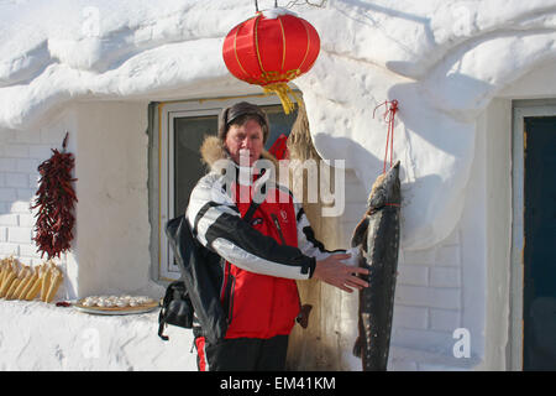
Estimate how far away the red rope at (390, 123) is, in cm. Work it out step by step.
Endpoints: (385, 100), (385, 172)
True size: about 36.1 cm
Size in pixels = 172 - 100 = 72 px
Focal length: about 590 px
Distance from the camera = focal length * true size / size in pixels = 590 * 36.1 / 72 = 295.8 cm
